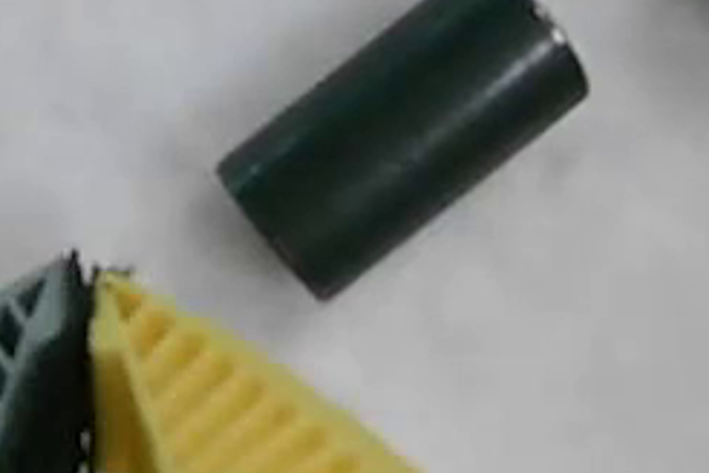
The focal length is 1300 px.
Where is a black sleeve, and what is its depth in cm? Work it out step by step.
Position in the image: (404, 131)
Endpoints: (265, 237), (548, 14)
Size in the image = √((548 − 265)² + (237 − 14)²) = 360 px
Real size ≈ 3.8 cm
Depth = focal length × real size / size in the image = 1300 × 3.8 / 360 = 13.7 cm
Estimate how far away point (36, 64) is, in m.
0.15
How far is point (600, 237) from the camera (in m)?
0.15
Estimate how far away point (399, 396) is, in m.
0.15
